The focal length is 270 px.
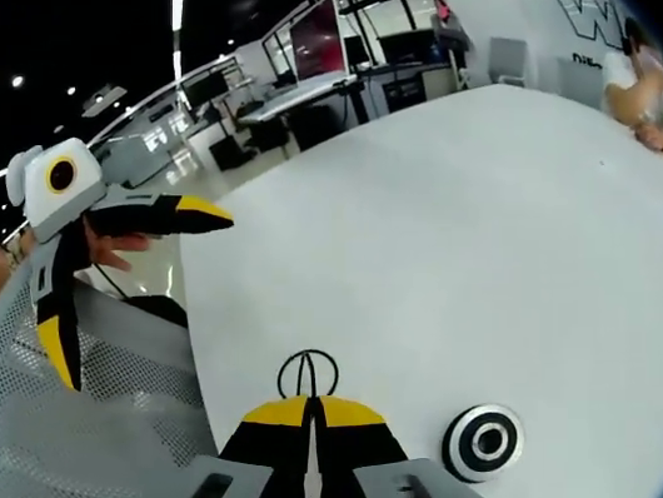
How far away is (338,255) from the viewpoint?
0.809 ft

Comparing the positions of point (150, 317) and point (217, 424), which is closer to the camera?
point (217, 424)

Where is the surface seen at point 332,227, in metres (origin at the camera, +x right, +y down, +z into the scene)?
(0.001, -0.023, 0.283)

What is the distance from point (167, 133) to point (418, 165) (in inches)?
214.46

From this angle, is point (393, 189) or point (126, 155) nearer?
point (393, 189)

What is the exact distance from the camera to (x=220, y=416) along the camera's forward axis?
15.1 cm

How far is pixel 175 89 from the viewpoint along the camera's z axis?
3.83m

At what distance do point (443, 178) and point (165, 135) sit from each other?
5.50 metres

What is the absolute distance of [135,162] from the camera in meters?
4.01

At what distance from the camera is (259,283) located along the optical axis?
0.25 meters

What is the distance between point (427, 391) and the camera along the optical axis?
13.2 cm

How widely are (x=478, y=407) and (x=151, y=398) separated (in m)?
0.23

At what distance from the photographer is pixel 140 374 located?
16.3cm

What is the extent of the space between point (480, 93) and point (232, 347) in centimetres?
89.4

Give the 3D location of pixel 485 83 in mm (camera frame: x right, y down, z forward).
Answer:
(1336, -1432, 1649)

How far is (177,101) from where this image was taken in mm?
3966

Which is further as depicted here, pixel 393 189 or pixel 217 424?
pixel 393 189
